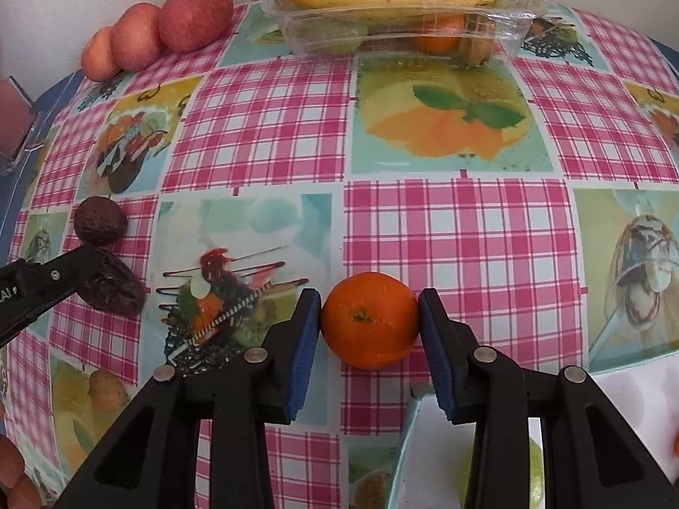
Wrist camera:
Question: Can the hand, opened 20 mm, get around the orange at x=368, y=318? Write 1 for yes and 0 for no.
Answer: 0

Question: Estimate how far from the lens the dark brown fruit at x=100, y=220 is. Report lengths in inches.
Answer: 5.6

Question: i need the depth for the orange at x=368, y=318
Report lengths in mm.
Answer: 107

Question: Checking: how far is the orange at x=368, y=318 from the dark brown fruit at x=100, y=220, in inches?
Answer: 6.9

